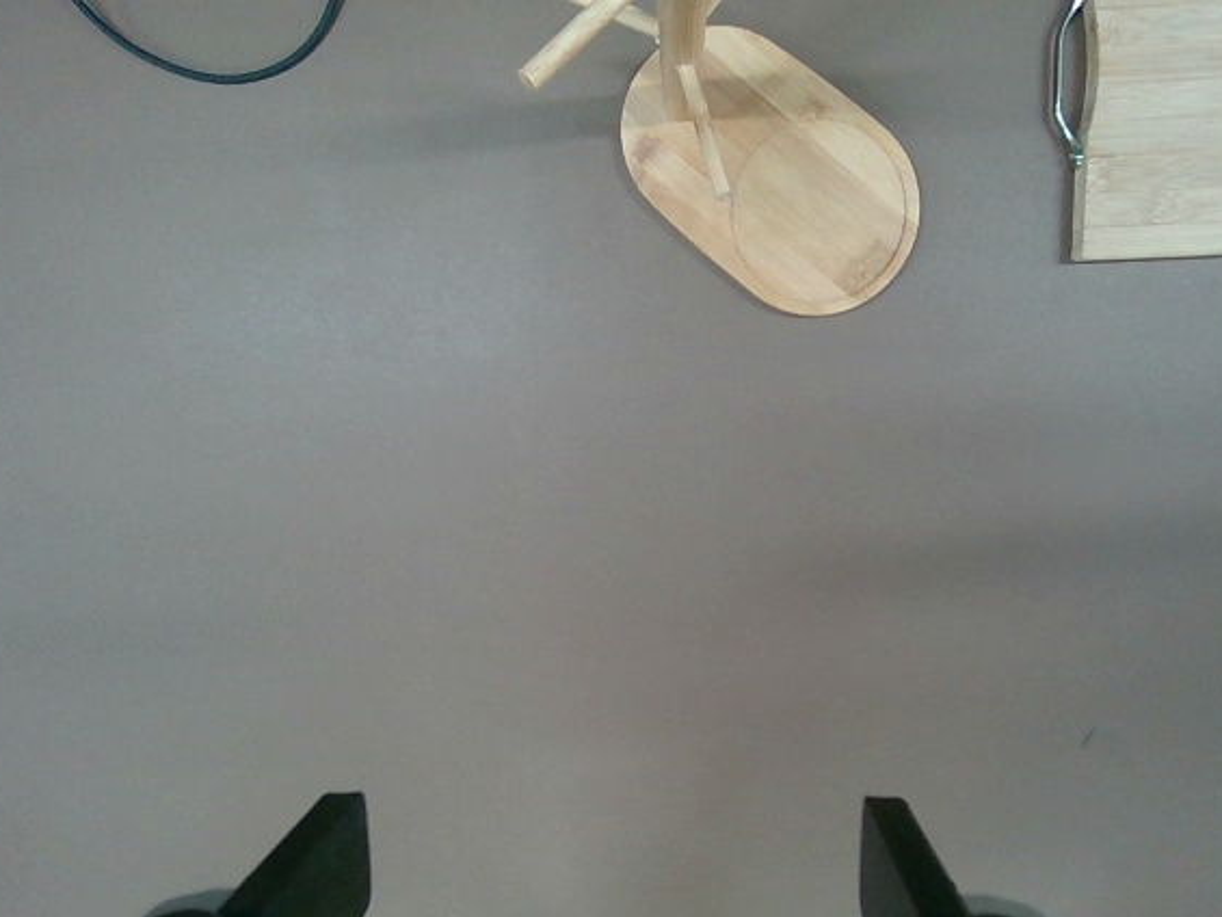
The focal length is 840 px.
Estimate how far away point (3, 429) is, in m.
0.61
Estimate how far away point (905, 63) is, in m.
0.56
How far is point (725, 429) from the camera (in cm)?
60.7
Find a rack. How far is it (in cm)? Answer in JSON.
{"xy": [755, 154], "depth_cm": 56.1}
